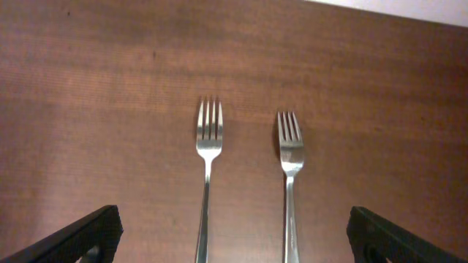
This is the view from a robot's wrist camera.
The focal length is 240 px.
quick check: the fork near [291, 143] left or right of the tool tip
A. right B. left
A. right

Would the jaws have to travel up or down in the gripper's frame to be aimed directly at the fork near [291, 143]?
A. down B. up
A. down

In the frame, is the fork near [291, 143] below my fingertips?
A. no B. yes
A. no

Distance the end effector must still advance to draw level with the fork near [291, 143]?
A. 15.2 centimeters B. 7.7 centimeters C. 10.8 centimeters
A. 15.2 centimeters

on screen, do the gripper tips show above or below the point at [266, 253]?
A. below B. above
B. above

